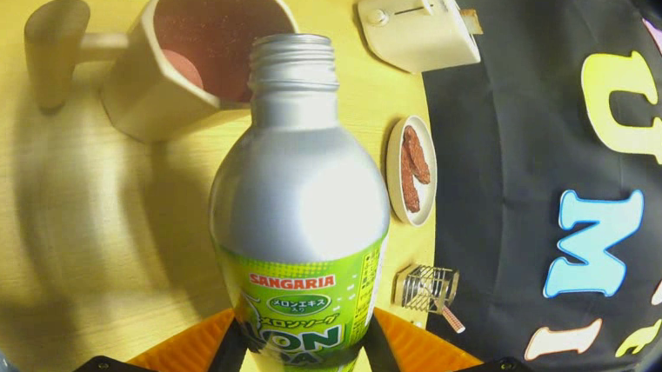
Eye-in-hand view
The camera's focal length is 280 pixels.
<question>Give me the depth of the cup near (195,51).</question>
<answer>around 18.2 cm</answer>
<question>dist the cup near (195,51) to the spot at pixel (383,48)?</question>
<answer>around 32.5 cm</answer>
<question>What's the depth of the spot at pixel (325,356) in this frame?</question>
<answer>around 10.1 cm</answer>
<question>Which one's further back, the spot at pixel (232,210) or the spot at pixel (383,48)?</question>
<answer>the spot at pixel (383,48)</answer>
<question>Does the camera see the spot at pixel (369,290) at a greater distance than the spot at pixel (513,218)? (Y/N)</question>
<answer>N</answer>
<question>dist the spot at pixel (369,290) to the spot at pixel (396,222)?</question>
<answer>around 39.3 cm</answer>
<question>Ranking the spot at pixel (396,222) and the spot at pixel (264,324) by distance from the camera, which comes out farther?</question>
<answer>the spot at pixel (396,222)</answer>
